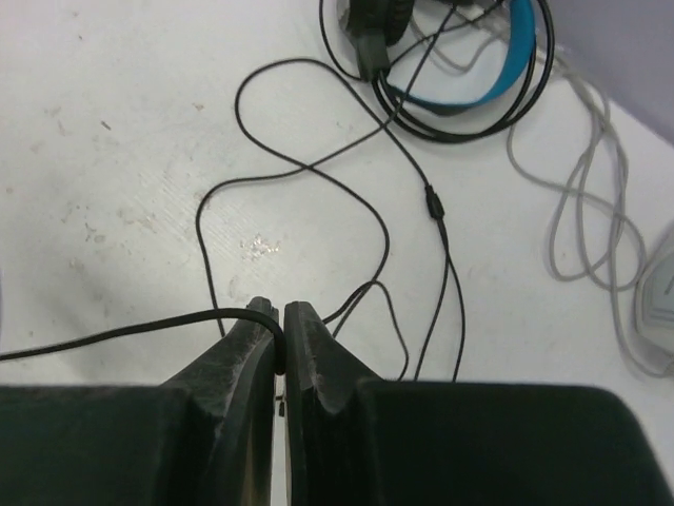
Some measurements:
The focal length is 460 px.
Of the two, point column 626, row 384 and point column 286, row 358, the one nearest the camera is point column 286, row 358.
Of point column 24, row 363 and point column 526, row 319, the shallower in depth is point column 24, row 363.
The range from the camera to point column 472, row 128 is 18.8 inches.
